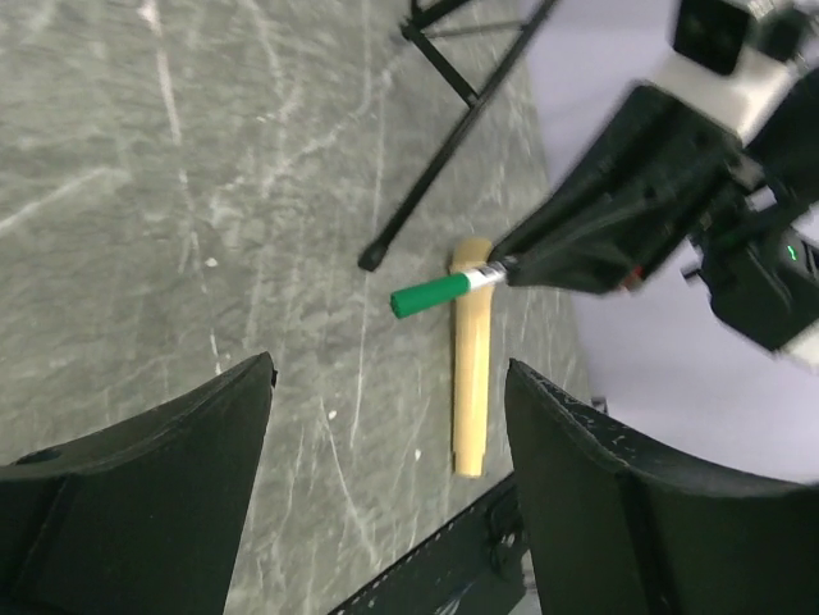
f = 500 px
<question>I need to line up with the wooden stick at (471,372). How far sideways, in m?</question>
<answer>The off-center distance of the wooden stick at (471,372) from the gripper centerline is 0.065 meters right.</answer>
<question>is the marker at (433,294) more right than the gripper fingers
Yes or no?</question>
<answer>yes</answer>
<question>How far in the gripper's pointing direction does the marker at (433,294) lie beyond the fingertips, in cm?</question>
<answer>The fingertips would draw even with the marker at (433,294) after a forward move of 6.6 centimeters.</answer>
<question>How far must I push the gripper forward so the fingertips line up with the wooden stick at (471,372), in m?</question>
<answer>Looking down the gripper's axis, the fingertips are behind the wooden stick at (471,372) by 0.184 meters.</answer>
